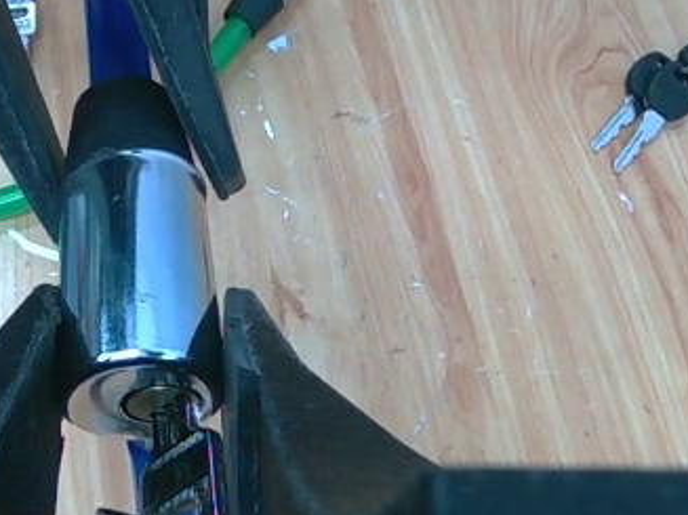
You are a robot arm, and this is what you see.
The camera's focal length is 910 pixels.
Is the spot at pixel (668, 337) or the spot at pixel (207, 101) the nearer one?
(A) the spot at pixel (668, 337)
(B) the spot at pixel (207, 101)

B

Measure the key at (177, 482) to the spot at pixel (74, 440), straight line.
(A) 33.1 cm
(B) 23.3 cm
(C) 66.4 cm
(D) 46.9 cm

B

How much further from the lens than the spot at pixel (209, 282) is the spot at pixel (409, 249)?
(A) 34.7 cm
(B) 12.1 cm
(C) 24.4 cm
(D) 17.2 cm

C

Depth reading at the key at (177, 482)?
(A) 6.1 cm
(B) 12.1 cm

B

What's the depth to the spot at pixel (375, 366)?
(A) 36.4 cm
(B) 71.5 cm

A

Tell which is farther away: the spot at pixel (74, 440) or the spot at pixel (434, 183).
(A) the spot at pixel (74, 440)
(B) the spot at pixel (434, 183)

B

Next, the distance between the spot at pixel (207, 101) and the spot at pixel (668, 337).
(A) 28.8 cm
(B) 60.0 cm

A

